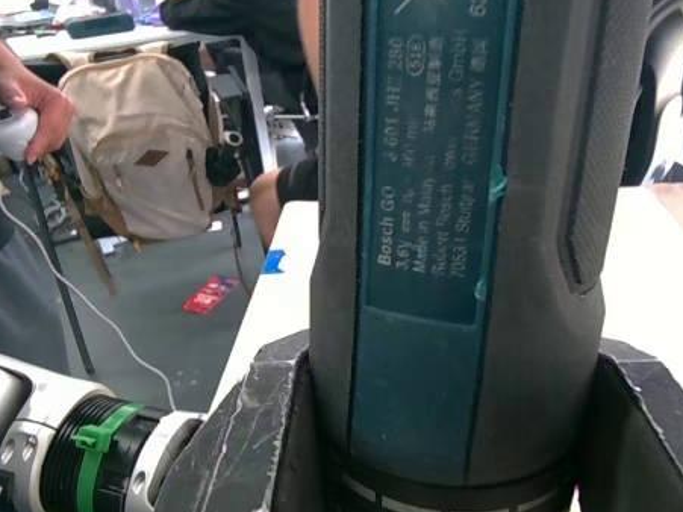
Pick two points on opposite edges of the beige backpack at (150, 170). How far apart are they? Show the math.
Physical size ≈ 40.4 cm
Endpoints: (132, 51), (161, 239)
Size in pixels = √((161 − 132)² + (239 − 51)²) = 190 px
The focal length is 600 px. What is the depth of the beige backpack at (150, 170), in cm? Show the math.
Depth = focal length × physical size ÷ size in pixels = 600 × 40.4 ÷ 190 = 127.6 cm
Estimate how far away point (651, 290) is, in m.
0.478
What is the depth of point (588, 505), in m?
0.081
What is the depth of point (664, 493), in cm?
6.2
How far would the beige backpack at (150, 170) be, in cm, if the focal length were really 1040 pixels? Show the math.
Depth = focal length × physical size ÷ size in pixels = 1040 × 40.4 ÷ 190 = 221.1 cm
